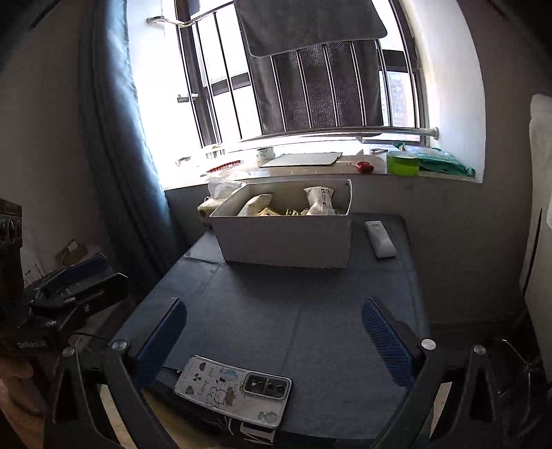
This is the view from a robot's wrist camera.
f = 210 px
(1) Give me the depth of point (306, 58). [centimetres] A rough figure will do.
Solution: approximately 69 centimetres
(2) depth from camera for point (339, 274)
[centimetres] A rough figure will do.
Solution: approximately 39 centimetres
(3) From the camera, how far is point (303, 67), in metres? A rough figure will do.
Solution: approximately 0.72 metres
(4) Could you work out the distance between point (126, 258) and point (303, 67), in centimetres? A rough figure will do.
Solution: approximately 122 centimetres
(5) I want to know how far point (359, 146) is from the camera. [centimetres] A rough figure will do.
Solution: approximately 84 centimetres
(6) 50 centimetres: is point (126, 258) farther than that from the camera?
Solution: yes
